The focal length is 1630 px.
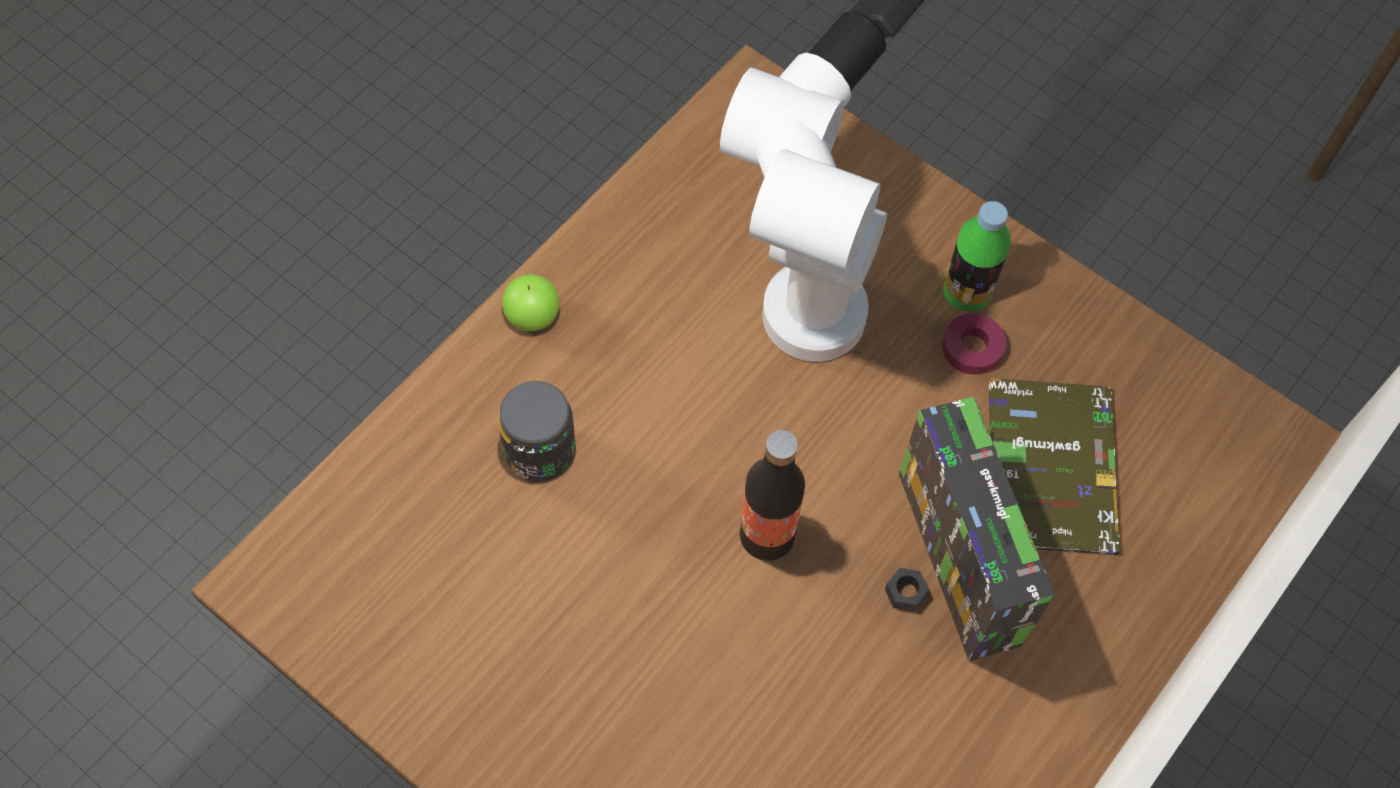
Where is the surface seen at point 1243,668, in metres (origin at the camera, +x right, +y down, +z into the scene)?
(0.887, 0.448, 2.668)

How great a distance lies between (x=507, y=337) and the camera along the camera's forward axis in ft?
6.14

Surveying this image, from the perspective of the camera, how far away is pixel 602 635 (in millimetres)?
1714

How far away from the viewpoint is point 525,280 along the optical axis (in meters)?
1.84

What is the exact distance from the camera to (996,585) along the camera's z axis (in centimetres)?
157.9

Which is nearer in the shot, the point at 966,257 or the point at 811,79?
the point at 811,79

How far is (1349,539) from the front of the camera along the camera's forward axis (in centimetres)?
277.6

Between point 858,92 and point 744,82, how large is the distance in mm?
1598

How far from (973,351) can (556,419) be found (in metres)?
0.50

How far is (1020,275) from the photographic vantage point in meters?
1.93

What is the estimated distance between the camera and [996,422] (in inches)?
71.94

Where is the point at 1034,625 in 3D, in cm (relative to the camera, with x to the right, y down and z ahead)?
(33.9, 23.5, 165.7)

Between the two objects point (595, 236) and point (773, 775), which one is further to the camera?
point (595, 236)

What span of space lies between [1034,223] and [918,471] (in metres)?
1.44

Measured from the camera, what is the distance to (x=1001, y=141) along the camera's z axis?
3132mm

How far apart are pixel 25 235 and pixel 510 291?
154.4 cm

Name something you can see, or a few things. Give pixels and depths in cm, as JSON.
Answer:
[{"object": "bottle", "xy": [978, 258], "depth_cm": 180.1}, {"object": "box", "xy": [973, 529], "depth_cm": 160.4}]

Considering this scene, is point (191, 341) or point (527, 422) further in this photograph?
point (191, 341)
